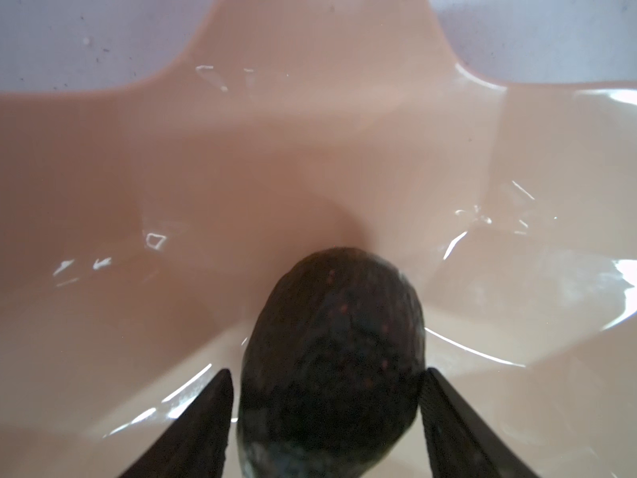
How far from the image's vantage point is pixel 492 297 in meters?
0.11

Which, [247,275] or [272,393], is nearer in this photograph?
[272,393]

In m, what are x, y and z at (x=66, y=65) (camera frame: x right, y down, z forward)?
(-0.099, -0.063, 0.106)

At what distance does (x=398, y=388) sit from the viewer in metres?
0.07

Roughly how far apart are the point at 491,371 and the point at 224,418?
0.12 m

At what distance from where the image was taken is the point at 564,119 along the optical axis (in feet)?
0.23

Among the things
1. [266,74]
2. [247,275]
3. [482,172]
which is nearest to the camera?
[266,74]

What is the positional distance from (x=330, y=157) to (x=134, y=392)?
110mm

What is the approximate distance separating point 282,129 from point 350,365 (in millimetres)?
62

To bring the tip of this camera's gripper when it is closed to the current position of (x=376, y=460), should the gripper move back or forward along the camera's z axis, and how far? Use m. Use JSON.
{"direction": "back", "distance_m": 0.017}

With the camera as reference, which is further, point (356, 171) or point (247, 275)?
point (247, 275)

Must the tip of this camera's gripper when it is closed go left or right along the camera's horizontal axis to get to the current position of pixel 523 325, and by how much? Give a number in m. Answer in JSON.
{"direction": "right", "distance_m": 0.085}

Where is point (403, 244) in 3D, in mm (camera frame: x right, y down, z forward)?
(34, 2, 106)

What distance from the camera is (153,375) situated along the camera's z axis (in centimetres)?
10.7

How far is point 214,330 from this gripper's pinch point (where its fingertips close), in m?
0.05

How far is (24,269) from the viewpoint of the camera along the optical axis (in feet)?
0.23

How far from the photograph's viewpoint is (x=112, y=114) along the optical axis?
2.37 inches

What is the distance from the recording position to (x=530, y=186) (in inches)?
3.29

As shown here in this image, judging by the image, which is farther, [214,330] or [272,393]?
[214,330]

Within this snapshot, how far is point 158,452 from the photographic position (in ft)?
0.21

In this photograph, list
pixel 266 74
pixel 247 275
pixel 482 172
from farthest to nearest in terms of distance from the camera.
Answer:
pixel 247 275 > pixel 482 172 > pixel 266 74

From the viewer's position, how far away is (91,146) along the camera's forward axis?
62 mm

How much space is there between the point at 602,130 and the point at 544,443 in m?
0.12

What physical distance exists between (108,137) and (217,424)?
0.271ft

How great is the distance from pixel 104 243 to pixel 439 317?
0.424 feet

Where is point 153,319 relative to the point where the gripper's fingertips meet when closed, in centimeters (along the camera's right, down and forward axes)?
(-6.3, -2.2, 0.7)

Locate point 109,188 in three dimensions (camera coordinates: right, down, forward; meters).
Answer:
(-0.054, -0.012, 0.070)
